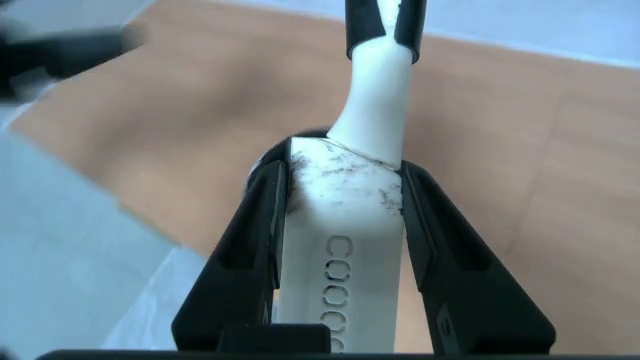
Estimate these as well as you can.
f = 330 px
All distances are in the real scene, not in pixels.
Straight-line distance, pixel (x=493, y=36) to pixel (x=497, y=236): 411 mm.
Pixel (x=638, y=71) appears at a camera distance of 543 mm.
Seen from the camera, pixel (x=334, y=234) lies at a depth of 117 mm.
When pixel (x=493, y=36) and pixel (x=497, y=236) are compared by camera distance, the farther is pixel (x=493, y=36).
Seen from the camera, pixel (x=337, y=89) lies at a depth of 660 mm.
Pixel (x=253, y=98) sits 694 mm from the camera.
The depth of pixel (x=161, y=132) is 700 mm.
